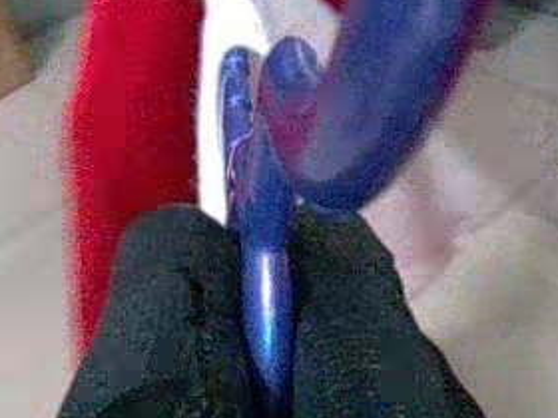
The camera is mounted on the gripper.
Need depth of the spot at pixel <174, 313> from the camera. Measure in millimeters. About 70 millimeters
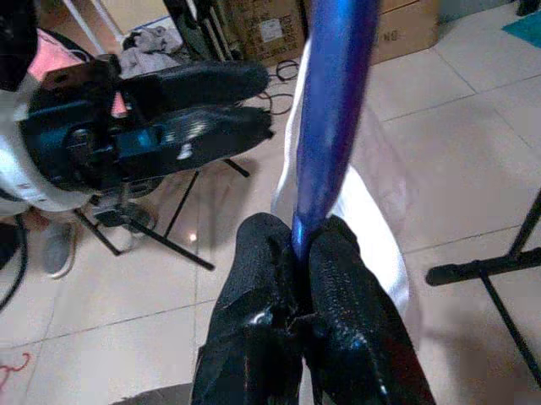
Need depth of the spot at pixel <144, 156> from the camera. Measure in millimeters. About 144 millimeters
